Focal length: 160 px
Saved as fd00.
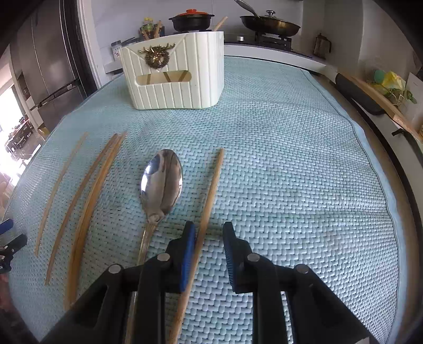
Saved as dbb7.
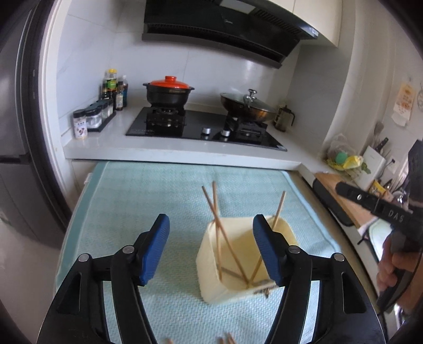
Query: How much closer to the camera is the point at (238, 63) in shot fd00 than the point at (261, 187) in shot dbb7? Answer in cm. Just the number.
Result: 14.3
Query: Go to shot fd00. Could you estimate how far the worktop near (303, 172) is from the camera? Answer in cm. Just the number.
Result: 16.0
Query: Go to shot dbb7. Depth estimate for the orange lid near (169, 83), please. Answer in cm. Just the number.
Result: 63.0
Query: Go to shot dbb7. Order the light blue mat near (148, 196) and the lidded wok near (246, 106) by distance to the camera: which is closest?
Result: light blue mat
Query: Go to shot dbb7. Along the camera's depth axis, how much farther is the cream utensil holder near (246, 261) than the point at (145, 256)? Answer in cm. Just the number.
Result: 24.8
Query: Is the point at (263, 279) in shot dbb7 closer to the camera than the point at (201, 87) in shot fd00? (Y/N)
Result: N
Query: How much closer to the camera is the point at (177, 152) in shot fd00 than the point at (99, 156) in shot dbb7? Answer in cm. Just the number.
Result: 30.0
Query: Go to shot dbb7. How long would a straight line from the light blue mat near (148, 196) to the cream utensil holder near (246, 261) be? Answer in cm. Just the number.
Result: 30.4
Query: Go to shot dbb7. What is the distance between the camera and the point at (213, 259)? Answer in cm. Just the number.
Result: 20.4
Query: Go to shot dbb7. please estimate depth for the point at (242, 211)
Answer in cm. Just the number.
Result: 46.1
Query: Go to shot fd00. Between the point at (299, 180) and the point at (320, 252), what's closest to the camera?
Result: point at (320, 252)
